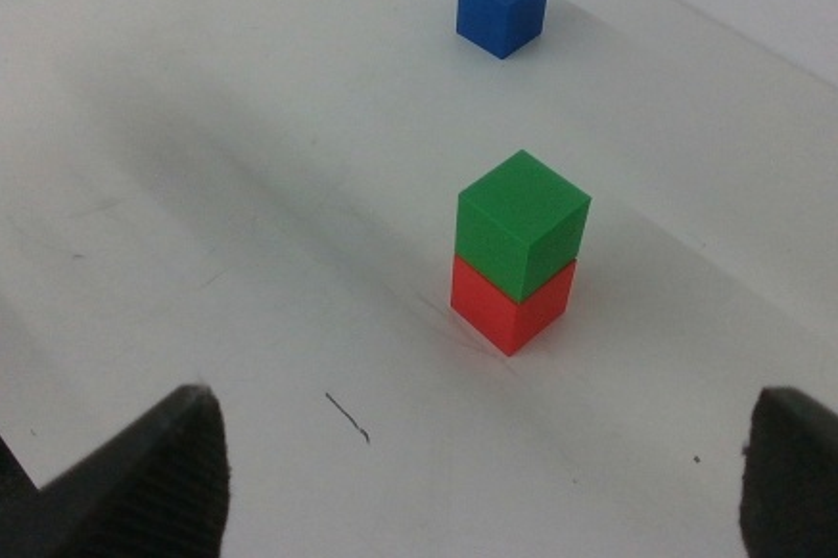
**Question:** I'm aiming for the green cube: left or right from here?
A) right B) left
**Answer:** A)

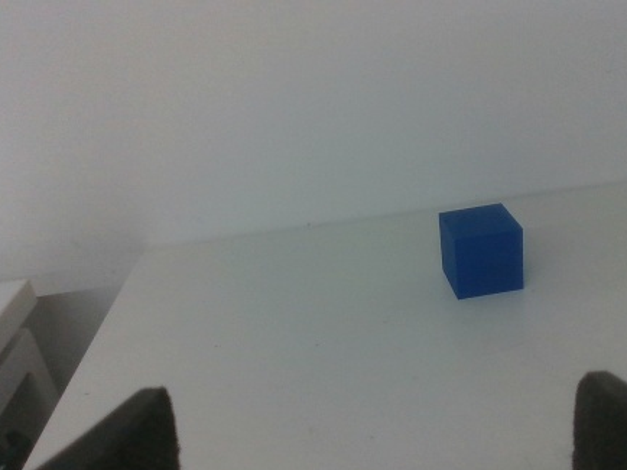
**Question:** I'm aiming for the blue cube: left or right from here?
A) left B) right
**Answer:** B)

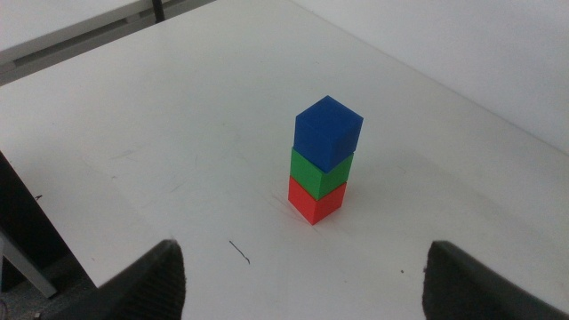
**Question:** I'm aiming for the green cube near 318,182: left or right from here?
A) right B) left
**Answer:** A)

